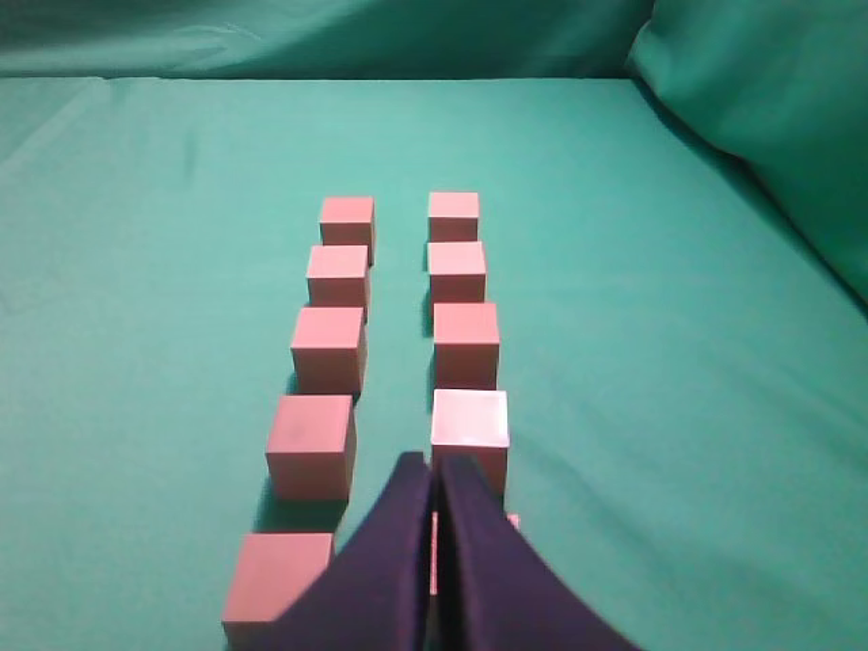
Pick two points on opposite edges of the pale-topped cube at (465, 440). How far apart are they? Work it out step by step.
Physical span ≈ 3.0 cm
Edges: (431, 439), (509, 442)
Span in pixels = √((509 - 431)² + (442 - 439)²) = 78 px
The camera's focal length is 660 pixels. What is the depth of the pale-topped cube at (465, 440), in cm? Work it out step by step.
Distance = focal length × physical span / span in pixels = 660 × 3.0 / 78 = 25.4 cm
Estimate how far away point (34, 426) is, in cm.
29.4
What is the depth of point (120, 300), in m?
0.36
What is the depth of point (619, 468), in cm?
27.8
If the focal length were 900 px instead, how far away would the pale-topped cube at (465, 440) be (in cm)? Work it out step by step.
Distance = focal length × physical span / span in pixels = 900 × 3.0 / 78 = 34.6 cm
